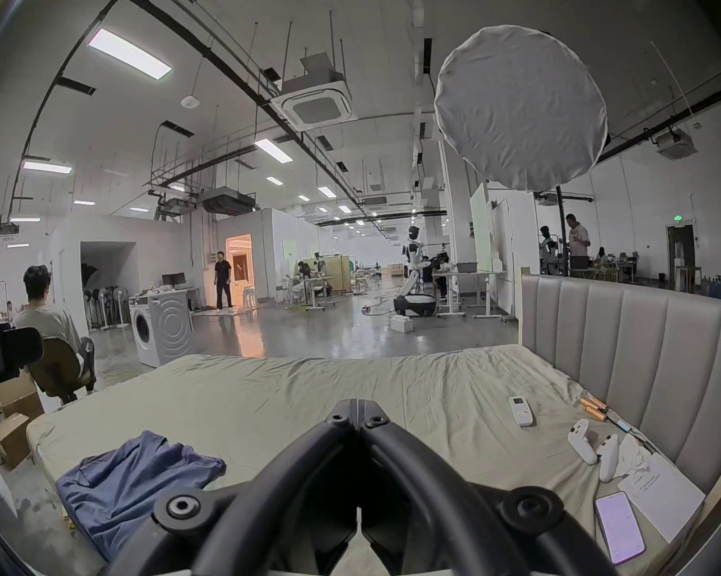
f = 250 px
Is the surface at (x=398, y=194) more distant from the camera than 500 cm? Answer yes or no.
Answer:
yes
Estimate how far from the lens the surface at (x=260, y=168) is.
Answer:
The surface at (x=260, y=168) sits 738 cm from the camera.
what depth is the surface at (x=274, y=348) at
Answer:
The surface at (x=274, y=348) has a depth from the camera of 315 cm.
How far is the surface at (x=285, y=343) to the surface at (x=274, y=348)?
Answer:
Between the surface at (x=285, y=343) and the surface at (x=274, y=348), the distance is 23 cm.
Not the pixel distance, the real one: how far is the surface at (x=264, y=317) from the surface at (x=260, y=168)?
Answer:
The surface at (x=264, y=317) and the surface at (x=260, y=168) are 513 cm apart.
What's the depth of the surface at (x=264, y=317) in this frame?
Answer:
Measured from the camera, the surface at (x=264, y=317) is 546 cm away.
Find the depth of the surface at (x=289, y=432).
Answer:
From the look of it, the surface at (x=289, y=432) is 61 cm from the camera.
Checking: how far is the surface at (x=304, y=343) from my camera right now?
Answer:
From the lens, the surface at (x=304, y=343) is about 331 cm away.
